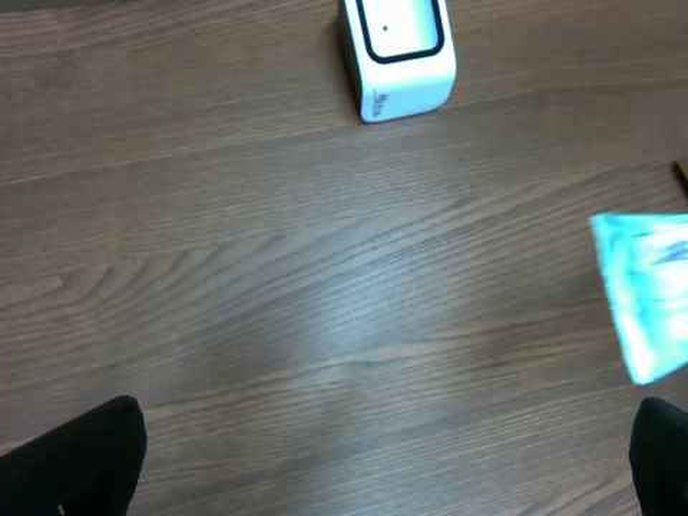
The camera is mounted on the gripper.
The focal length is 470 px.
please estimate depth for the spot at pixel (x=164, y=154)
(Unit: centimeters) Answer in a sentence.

In this image, the depth of the spot at pixel (x=164, y=154) is roughly 43.6 cm.

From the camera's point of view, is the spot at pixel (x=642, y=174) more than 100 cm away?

no

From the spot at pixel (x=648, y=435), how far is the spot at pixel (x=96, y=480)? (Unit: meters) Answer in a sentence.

The 3D distance between the spot at pixel (x=648, y=435) and the spot at pixel (x=96, y=480) comes to 0.099 m.

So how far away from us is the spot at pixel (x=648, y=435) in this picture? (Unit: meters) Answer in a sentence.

The spot at pixel (x=648, y=435) sits 0.079 m from the camera.

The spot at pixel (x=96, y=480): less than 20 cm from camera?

yes

